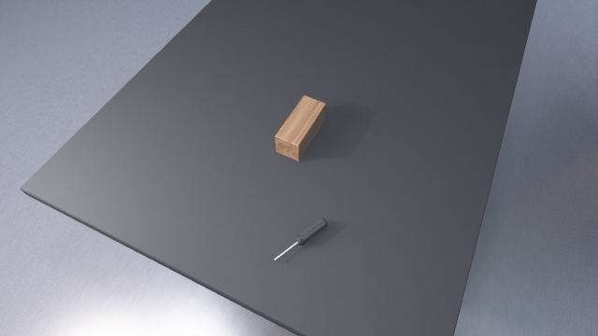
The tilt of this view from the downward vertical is 33 degrees.
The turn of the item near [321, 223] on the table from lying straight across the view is 39 degrees.
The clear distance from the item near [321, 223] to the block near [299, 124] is 0.143 metres.
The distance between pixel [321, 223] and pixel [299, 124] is 0.213 metres.
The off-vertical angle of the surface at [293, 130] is 90 degrees.
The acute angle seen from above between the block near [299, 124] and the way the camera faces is 27 degrees.
